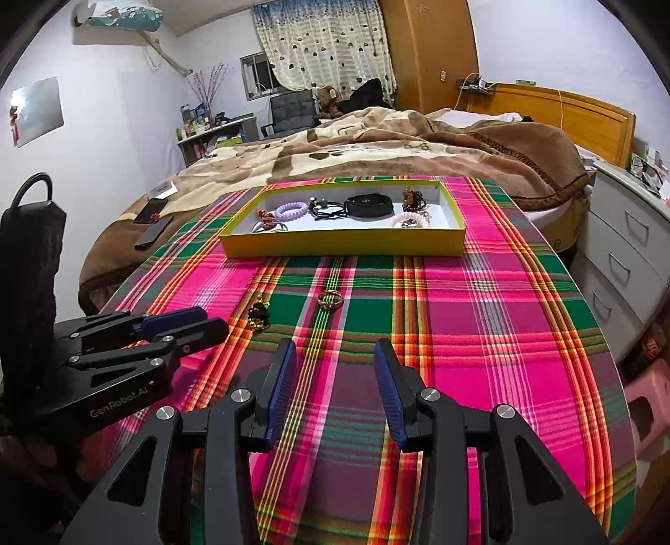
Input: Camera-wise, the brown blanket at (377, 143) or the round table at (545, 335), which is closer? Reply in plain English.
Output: Measured from the camera, the closer of the brown blanket at (377, 143) and the round table at (545, 335) is the round table.
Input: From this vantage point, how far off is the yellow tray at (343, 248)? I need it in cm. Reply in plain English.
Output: Relative to the camera, the yellow tray at (343, 248) sits at a depth of 26.8 cm.
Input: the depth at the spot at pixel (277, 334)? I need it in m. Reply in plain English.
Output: Relative to the camera, the spot at pixel (277, 334) sits at a depth of 0.203 m.
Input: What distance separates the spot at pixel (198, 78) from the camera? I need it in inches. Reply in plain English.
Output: The z-distance from the camera to the spot at pixel (198, 78) is 72.5 in.
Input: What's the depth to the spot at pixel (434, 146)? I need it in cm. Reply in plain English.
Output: Measured from the camera, the spot at pixel (434, 146) is 85.8 cm away.
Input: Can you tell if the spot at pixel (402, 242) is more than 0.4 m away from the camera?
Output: No.
